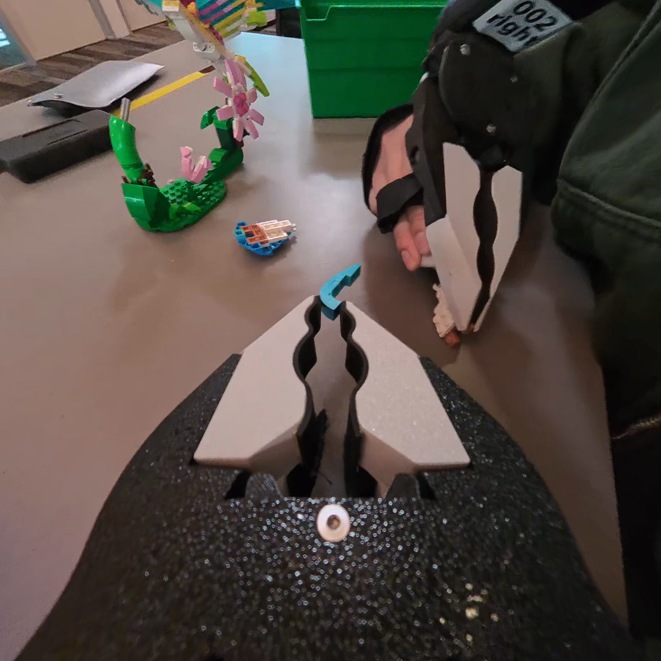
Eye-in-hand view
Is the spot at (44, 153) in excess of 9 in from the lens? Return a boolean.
true

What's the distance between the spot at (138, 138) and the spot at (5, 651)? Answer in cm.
45.3 cm

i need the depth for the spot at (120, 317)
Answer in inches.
7.8 in

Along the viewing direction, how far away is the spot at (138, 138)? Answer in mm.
348 mm

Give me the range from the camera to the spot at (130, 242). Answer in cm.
24.2 cm

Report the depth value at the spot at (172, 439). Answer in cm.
6.8 cm

